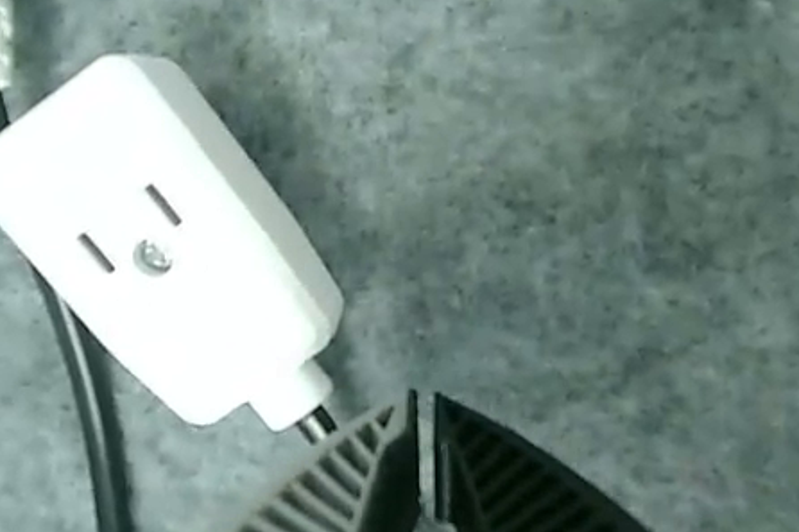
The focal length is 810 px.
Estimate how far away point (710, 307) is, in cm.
13.1
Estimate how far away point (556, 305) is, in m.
0.132
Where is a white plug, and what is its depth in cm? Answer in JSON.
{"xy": [120, 185], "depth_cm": 11.1}
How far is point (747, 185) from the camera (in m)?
0.129
